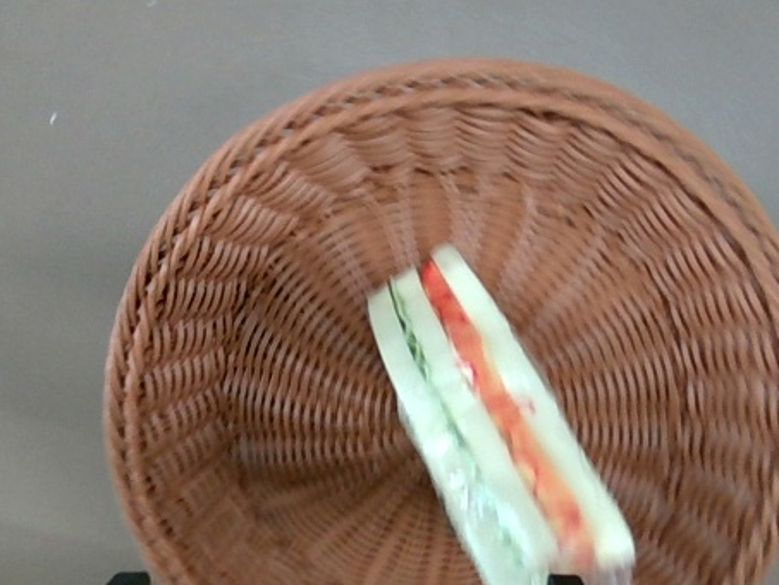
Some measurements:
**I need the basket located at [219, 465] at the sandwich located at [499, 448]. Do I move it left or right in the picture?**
right

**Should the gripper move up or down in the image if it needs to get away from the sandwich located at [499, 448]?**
down

